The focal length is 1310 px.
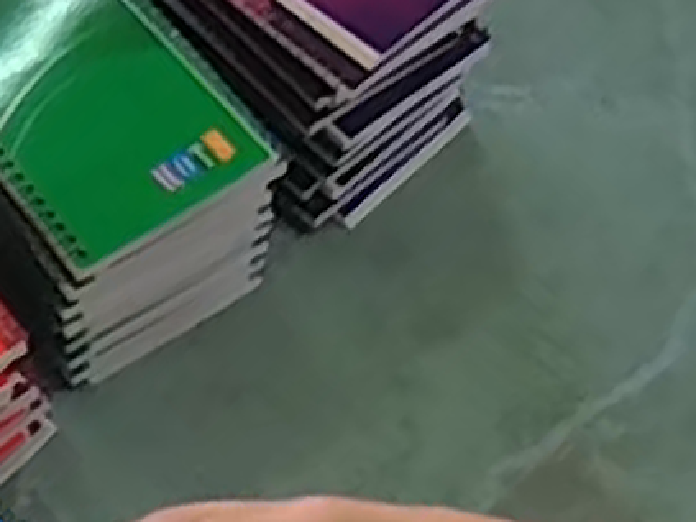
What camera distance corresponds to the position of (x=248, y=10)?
0.498 metres

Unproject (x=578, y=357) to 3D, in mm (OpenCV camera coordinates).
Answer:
(88, 37, 517)

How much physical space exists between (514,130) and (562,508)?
0.171 m

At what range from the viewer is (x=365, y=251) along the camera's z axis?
531 mm

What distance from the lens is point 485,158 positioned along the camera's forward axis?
0.566 m

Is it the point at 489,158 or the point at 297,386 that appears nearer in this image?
the point at 297,386

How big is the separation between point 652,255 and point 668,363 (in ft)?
0.191

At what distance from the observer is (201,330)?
0.500 meters

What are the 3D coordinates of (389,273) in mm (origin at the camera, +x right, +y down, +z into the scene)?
(16, 5, 528)

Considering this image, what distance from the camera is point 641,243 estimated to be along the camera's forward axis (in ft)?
1.840

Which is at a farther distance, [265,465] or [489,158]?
[489,158]

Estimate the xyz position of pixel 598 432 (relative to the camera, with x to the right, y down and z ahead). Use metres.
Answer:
(0.092, 0.064, 0.501)

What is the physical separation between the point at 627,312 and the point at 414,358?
9.0cm

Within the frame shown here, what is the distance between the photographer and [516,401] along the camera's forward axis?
19.88 inches

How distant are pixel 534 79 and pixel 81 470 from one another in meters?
0.265

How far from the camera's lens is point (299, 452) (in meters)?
0.483

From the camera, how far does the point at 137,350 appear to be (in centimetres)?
48.6

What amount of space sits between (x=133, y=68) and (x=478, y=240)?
160 mm

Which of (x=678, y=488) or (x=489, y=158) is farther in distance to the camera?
(x=489, y=158)

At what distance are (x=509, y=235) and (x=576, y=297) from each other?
0.037m

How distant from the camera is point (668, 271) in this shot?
1.814ft
